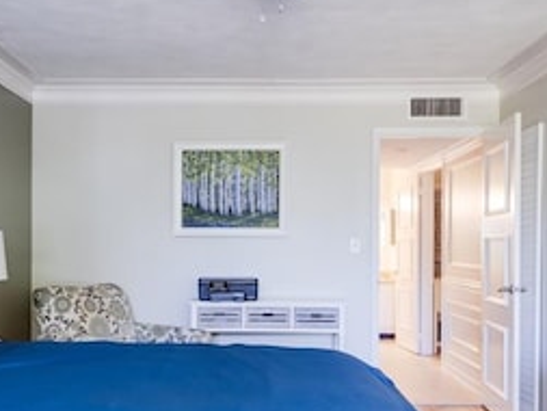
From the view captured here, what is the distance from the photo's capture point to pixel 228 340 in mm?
4521

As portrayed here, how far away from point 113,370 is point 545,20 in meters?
3.03

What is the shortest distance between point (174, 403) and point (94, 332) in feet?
8.35

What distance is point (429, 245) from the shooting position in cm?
723

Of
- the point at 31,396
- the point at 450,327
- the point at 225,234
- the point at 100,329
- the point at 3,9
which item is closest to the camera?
the point at 31,396

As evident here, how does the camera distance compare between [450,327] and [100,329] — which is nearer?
[100,329]

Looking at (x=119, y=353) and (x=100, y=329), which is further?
(x=100, y=329)

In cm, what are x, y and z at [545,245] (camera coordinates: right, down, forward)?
(164, 27, 379)

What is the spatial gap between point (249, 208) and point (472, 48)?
1.88m

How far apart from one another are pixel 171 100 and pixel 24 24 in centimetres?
146

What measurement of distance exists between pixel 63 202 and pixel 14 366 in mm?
2902

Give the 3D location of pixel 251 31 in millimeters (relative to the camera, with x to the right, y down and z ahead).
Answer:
(-145, -987, 3559)

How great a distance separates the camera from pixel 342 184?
4.73m

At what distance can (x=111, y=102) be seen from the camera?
4672mm

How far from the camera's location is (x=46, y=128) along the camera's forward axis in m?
4.65

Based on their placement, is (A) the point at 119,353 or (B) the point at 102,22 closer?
(A) the point at 119,353

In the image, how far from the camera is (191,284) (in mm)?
4610

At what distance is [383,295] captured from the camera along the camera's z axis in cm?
871

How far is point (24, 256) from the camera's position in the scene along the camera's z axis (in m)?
4.47

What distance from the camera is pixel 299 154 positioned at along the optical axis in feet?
15.5

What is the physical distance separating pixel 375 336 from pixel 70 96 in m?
3.03

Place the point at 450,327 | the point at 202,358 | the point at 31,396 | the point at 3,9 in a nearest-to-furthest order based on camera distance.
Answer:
1. the point at 31,396
2. the point at 202,358
3. the point at 3,9
4. the point at 450,327

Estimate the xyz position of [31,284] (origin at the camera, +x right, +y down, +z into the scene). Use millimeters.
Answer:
(-1931, 635, 4553)
